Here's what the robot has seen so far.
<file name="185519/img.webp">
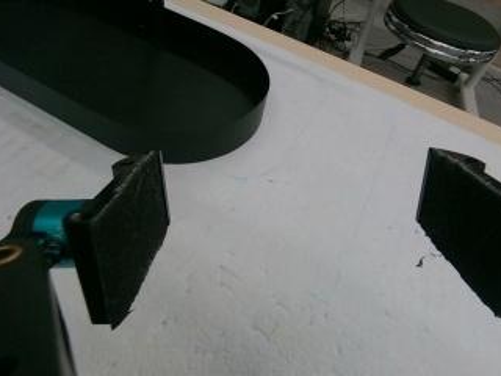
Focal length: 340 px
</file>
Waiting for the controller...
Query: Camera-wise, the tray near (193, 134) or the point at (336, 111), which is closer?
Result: The tray near (193, 134).
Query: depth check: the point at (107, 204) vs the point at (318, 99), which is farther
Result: The point at (318, 99).
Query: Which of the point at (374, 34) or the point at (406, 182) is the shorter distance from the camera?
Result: The point at (406, 182).
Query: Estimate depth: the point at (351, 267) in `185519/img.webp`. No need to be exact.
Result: Around 21 cm.
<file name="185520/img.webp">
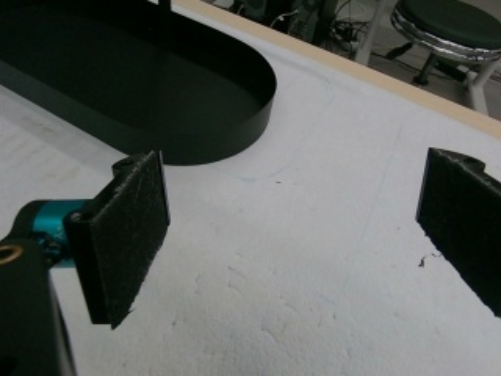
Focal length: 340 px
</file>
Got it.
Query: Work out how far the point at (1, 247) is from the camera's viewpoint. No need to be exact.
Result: Around 7 cm.
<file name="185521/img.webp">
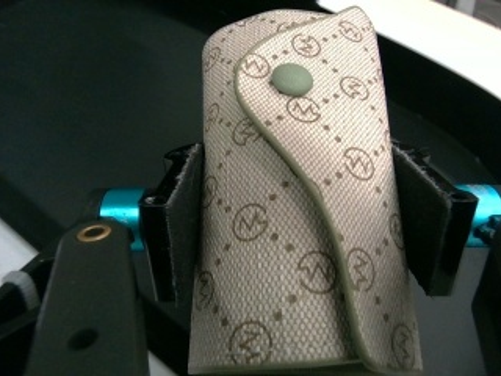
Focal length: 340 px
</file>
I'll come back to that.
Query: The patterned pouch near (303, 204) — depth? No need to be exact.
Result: Around 8 cm.
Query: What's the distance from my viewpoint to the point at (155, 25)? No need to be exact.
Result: Around 19 cm.
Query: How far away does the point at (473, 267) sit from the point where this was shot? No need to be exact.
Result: Around 12 cm.
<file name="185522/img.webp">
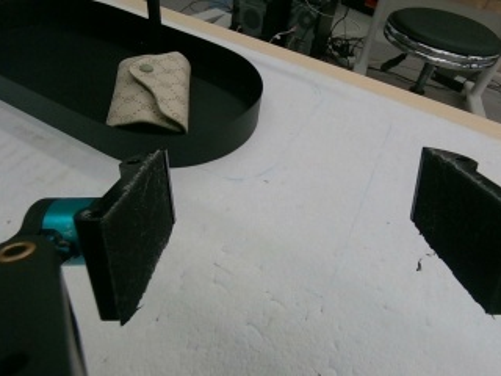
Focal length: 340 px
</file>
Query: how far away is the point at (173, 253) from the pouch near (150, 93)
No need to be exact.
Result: Around 13 cm.
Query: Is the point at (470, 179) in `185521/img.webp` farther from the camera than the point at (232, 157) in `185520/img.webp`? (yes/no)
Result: No.
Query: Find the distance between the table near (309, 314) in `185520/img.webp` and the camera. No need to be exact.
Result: Around 19 cm.
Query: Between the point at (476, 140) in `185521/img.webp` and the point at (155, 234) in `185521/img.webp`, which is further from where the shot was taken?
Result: The point at (476, 140) in `185521/img.webp`.
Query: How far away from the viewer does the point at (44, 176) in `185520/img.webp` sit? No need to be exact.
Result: Around 23 cm.
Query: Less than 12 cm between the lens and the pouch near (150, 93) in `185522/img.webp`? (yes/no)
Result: No.
